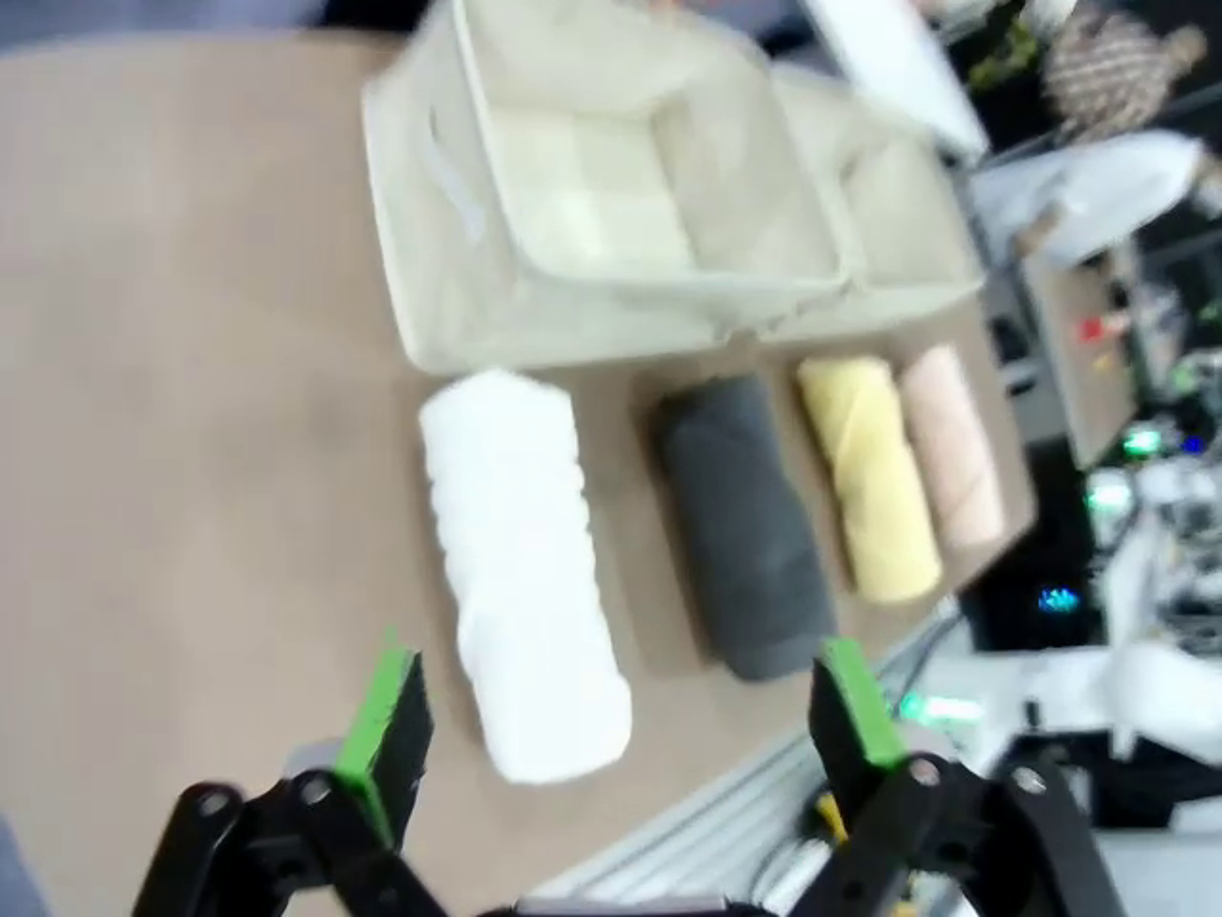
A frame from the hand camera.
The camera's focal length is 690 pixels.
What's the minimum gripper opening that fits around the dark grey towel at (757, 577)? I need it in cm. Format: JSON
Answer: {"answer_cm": 8.5}
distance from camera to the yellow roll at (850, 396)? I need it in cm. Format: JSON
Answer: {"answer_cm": 56.5}
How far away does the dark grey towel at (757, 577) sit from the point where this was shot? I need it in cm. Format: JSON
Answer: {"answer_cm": 44.3}
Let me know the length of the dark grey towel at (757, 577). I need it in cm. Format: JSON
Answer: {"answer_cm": 20.2}
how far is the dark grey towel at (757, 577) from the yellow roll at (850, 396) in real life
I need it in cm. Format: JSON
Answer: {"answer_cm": 21.1}
